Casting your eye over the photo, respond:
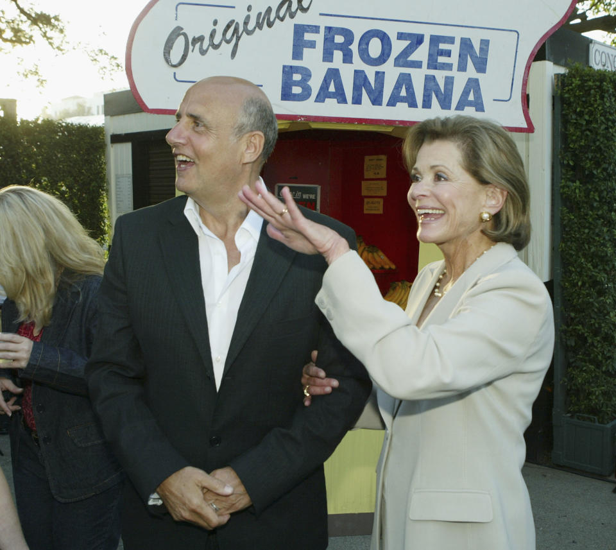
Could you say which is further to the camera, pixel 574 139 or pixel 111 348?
pixel 574 139

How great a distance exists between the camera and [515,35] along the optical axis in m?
4.00

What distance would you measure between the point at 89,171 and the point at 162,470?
9.07 metres

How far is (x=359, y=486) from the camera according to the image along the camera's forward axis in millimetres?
3973

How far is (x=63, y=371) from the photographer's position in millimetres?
2322

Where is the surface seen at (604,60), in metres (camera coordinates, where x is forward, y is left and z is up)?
(5.82, -2.71, 1.96)

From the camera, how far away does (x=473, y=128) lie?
1.83 metres

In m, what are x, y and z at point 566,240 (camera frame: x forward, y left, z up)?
(5.19, -2.10, 0.28)

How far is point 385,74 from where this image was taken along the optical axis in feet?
12.9

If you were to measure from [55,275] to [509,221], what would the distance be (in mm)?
1712

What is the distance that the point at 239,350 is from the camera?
1.80 m

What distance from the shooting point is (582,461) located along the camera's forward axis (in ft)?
17.0

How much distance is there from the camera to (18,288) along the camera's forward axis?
2416 millimetres

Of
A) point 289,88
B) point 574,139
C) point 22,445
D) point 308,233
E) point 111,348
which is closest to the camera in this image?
point 308,233

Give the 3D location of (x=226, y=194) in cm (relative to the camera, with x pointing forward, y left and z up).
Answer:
(202, 26, 26)

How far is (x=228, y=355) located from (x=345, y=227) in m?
0.57

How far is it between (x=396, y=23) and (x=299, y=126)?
2.83 ft

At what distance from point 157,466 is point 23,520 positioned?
1016mm

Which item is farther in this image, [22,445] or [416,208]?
[22,445]

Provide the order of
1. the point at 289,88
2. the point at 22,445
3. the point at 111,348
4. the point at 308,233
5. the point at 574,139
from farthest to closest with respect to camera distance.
the point at 574,139 → the point at 289,88 → the point at 22,445 → the point at 111,348 → the point at 308,233

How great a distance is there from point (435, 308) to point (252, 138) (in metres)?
0.80

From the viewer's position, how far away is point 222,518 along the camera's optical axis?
68.9 inches

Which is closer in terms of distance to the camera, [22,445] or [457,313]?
[457,313]
